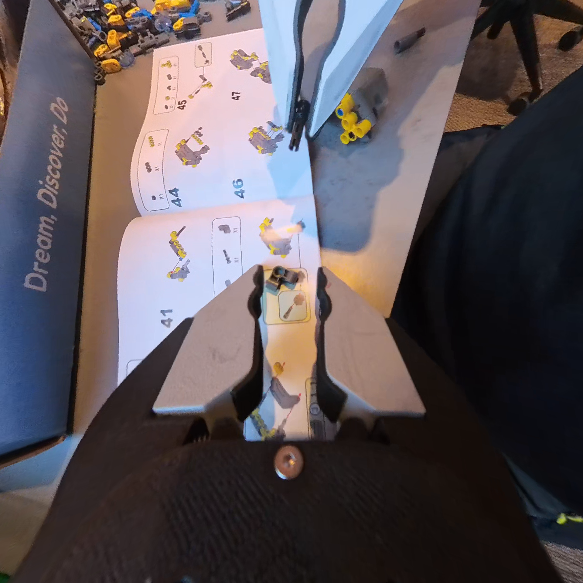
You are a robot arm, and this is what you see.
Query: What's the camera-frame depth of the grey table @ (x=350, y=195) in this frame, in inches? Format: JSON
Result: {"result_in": 6.7}
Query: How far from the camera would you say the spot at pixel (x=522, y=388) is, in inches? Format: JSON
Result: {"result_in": 5.8}
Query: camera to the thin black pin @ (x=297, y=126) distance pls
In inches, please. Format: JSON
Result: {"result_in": 4.7}
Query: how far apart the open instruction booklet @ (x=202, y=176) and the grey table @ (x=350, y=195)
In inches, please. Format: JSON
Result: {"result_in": 4.1}
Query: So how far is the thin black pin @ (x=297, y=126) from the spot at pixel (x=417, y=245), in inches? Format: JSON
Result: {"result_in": 6.6}
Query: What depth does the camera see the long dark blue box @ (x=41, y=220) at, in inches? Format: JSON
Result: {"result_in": 5.9}
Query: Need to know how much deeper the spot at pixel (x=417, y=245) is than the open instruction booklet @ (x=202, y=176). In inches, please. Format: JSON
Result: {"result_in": 2.4}
